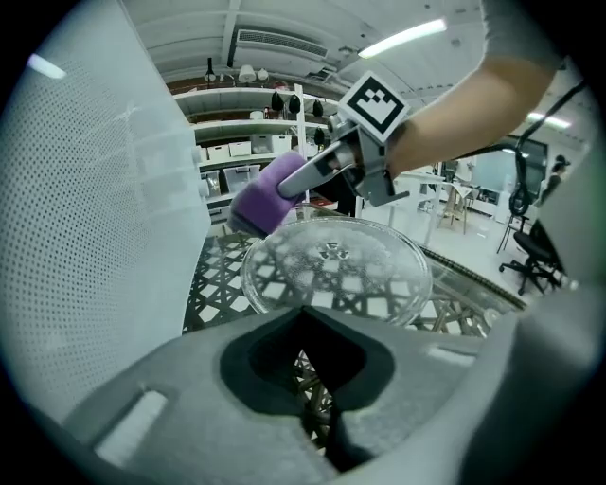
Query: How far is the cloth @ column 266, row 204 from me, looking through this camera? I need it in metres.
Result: 0.183 m.
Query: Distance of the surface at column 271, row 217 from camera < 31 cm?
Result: yes
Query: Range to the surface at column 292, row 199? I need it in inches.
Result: Its depth is about 7.8 in.
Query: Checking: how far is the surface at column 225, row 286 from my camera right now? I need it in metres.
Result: That's 0.169 m.
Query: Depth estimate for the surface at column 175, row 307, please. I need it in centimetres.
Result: Estimated at 8.2 cm.
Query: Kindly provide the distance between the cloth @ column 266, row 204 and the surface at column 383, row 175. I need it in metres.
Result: I get 0.157 m.
